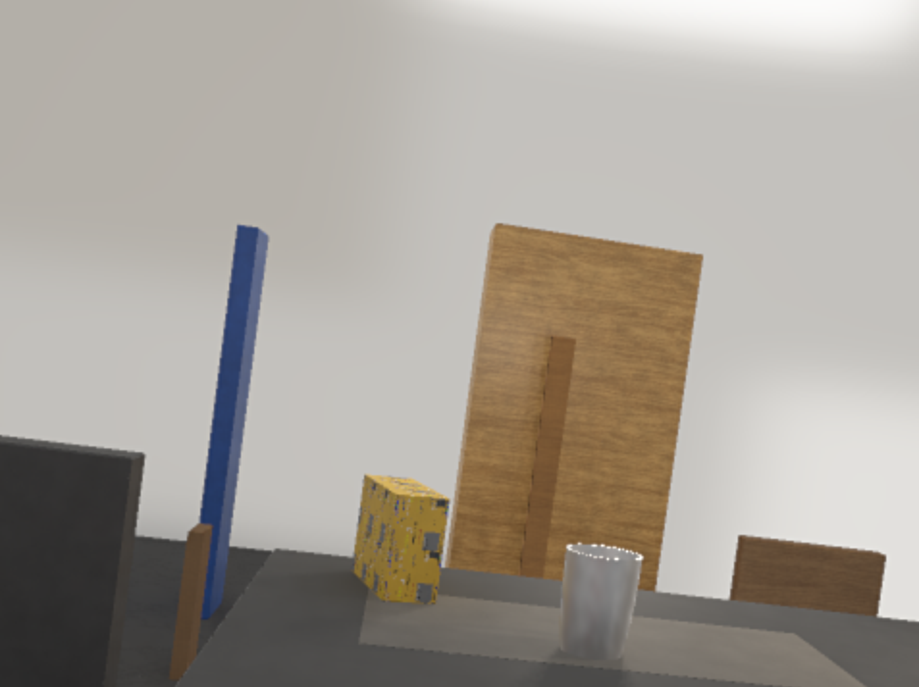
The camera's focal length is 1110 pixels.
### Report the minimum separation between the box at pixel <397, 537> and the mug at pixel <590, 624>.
17.2 centimetres

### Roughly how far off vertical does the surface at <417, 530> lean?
0 degrees

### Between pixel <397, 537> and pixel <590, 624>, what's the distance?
25.9 centimetres

